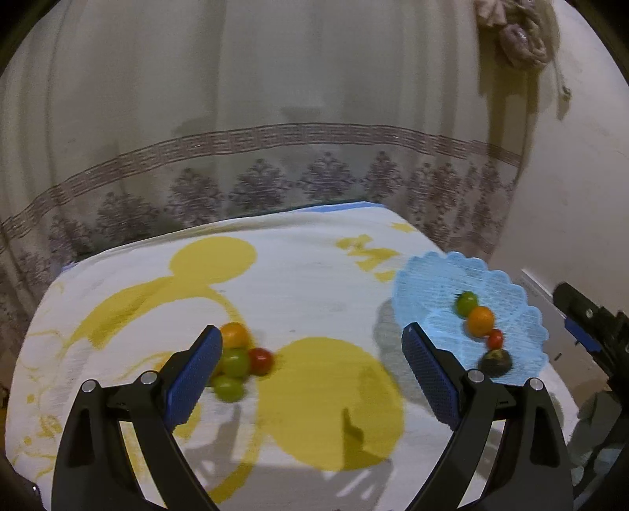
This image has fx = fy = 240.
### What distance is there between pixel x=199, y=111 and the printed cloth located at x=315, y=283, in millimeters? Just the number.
385

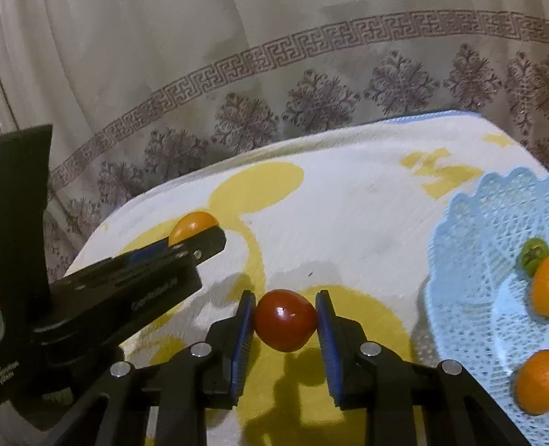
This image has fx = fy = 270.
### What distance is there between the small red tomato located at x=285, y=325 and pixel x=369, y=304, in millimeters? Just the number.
106

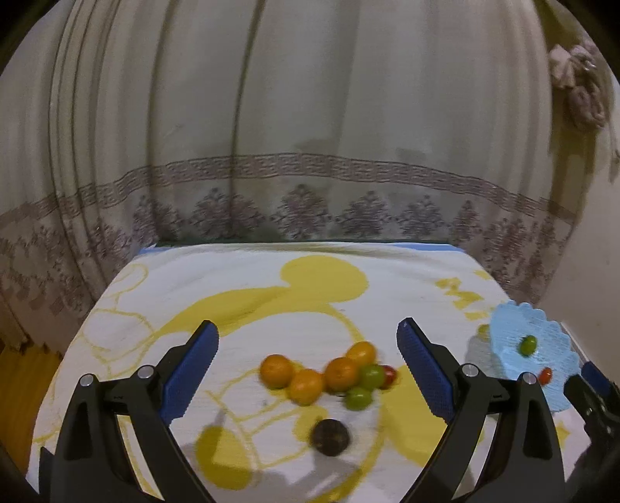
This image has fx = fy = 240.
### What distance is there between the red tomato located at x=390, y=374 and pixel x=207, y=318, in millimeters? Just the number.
249

